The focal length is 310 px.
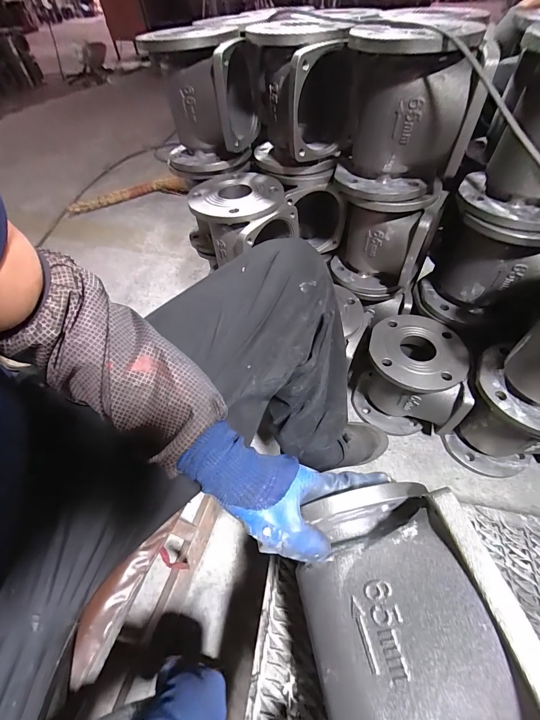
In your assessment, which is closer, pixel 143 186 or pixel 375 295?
pixel 375 295

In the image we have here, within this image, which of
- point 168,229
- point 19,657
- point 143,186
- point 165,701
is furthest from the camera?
point 143,186

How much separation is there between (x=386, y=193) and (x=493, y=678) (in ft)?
1.88

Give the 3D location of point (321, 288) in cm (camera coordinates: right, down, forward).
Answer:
(5.5, -7.6, 32.8)

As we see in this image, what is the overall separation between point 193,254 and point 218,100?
64.3cm

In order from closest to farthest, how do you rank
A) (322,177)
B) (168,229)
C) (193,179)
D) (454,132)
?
1. (454,132)
2. (322,177)
3. (193,179)
4. (168,229)

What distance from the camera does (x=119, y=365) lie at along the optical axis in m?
0.26

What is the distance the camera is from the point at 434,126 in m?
0.45

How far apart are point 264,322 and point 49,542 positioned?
0.860 ft

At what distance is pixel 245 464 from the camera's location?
26.3cm

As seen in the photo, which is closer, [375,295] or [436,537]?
[436,537]

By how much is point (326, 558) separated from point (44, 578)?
0.735 ft

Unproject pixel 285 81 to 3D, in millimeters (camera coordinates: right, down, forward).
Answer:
(25, -456, 509)

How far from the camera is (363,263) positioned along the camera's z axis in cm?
66.2

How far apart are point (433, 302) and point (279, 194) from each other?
0.37 m

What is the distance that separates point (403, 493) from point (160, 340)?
0.826 ft

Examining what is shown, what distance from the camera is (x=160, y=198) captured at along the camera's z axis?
1.47 m

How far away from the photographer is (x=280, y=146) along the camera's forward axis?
59.9cm

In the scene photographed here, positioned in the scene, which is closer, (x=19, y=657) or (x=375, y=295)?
(x=19, y=657)

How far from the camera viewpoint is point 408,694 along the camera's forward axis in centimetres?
20.2

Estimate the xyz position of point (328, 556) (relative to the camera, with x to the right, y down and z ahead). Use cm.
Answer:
(5.0, 16.8, 26.6)

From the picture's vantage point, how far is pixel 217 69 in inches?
19.68

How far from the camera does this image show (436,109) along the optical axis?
0.43 m
